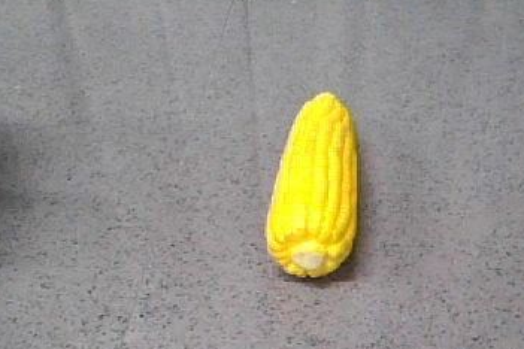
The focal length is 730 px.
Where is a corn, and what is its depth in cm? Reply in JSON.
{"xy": [312, 214], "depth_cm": 40.6}
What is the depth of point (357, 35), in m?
0.684
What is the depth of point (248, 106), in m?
0.585
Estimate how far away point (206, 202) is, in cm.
48.7
